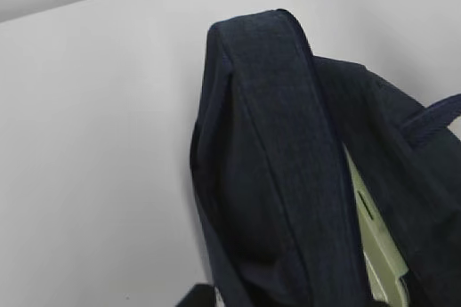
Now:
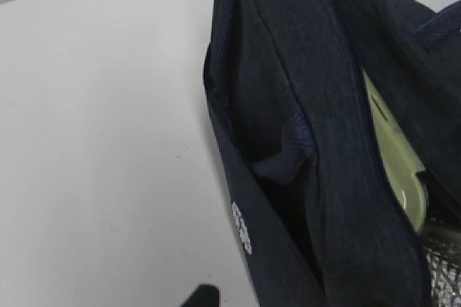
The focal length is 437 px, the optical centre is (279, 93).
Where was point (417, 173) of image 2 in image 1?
[401, 278]
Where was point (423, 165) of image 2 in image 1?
[406, 265]
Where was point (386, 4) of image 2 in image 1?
[375, 97]
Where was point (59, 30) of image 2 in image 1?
[32, 66]
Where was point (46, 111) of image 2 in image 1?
[19, 159]
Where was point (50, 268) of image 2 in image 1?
out of view
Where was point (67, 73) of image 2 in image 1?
[41, 116]
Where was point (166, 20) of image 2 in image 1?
[147, 58]
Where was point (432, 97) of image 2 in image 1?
[417, 193]
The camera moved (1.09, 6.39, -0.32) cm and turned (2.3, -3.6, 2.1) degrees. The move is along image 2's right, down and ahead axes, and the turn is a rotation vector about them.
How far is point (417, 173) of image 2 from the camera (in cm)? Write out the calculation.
Same point in image 1: (401, 278)
Lens distortion: small
With the camera's turn undone = (401, 278) rotated by (-2.3, 3.6, -2.1) degrees = (441, 298)
Disparity in y = 298 - 173 = 125 px
Pixels from centre = 298 - 93 = 205 px
Depth = (focal length * move down - pixels from centre * move ahead) / disparity = (437 * 6.39 - 205 * (-0.32)) / 125 = (2792.43 - (-65.6)) / 125 = 2858.03 / 125 = 22.9 cm
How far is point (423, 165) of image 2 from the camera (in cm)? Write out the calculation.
Same point in image 1: (406, 265)
Lens distortion: small
With the camera's turn undone = (406, 265) rotated by (-2.3, 3.6, -2.1) degrees = (446, 284)
Disparity in y = 284 - 165 = 119 px
Pixels from centre = 284 - 93 = 191 px
Depth = (focal length * move down - pixels from centre * move ahead) / disparity = (437 * 6.39 - 191 * (-0.32)) / 119 = (2792.43 - (-61.12)) / 119 = 2853.55 / 119 = 24.0 cm
